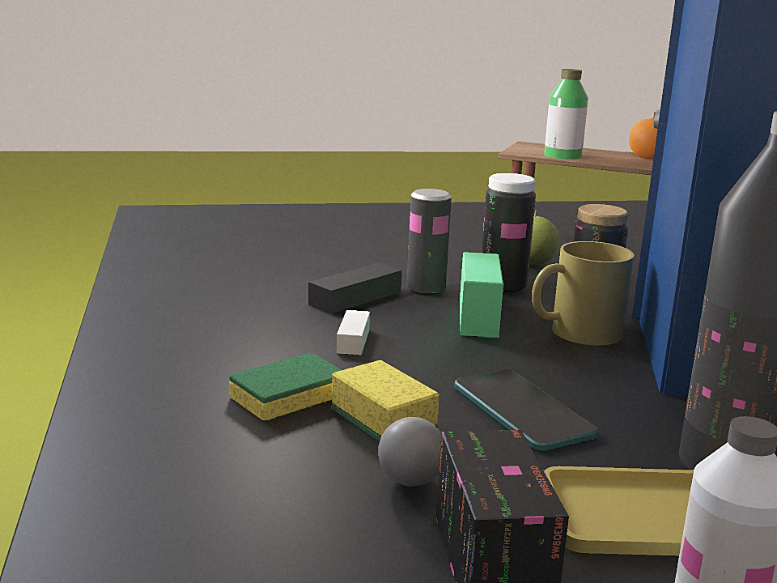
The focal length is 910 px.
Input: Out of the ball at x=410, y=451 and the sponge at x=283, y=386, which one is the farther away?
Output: The sponge, by depth.
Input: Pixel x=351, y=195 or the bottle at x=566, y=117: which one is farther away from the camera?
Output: It would be pixel x=351, y=195.
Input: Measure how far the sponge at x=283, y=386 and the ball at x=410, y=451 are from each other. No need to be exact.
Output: I'd say 189 millimeters.
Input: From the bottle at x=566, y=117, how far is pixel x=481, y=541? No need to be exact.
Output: 891 millimeters
